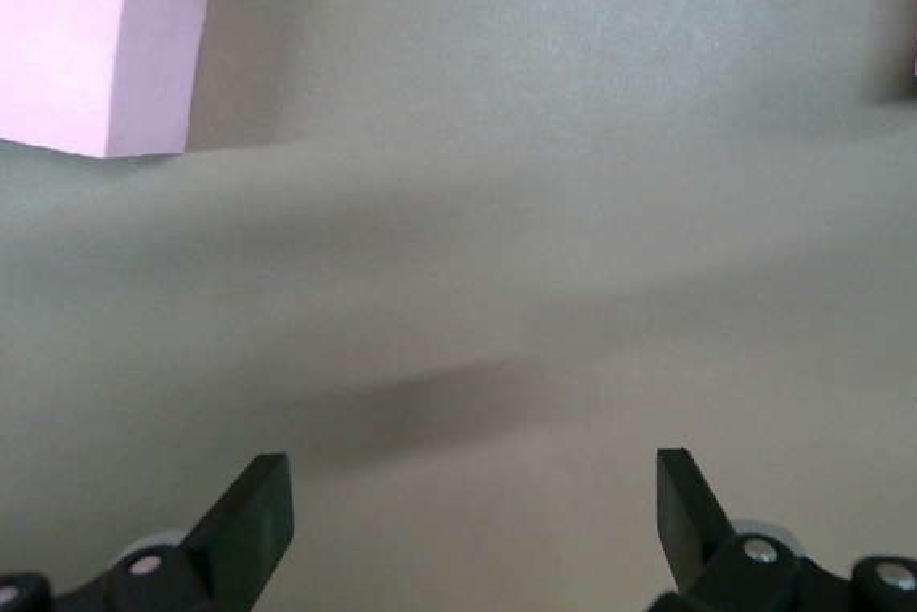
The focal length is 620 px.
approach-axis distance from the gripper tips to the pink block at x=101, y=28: 3.3 centimetres
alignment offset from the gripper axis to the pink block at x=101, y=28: 11.2 centimetres to the left; 11.7 centimetres up
